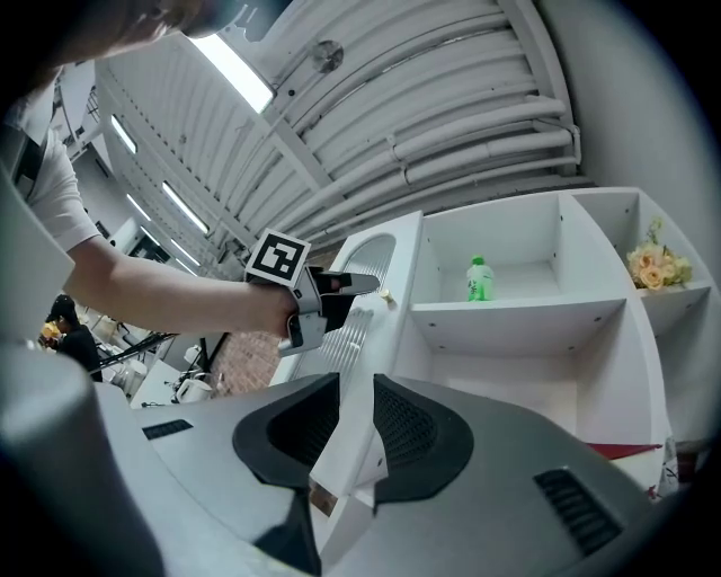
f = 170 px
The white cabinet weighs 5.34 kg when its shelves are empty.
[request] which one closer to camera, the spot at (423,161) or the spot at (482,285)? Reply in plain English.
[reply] The spot at (482,285), I think.
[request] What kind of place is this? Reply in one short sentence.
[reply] It is an indoor room with white pipes along the ceiling and long strip lights.
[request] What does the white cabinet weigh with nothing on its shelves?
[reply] 5.34 kg
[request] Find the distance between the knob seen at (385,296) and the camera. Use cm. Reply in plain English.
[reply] About 31.2 centimeters from the camera.
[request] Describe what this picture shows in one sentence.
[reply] A person's arm, with a device bearing a black and white square marker at the wrist, reaches for the open door of a white cabinet that has a green bottle and some flowers on its shelves.
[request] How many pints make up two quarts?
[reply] Four pints
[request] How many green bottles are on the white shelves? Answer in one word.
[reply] One
